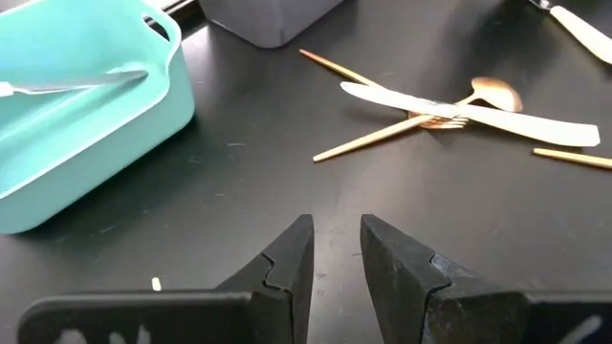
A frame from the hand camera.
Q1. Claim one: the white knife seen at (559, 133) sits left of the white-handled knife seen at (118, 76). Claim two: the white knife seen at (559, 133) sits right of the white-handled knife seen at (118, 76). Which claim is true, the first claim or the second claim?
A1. The second claim.

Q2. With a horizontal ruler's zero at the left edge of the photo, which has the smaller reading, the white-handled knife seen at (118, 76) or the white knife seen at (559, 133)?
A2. The white-handled knife.

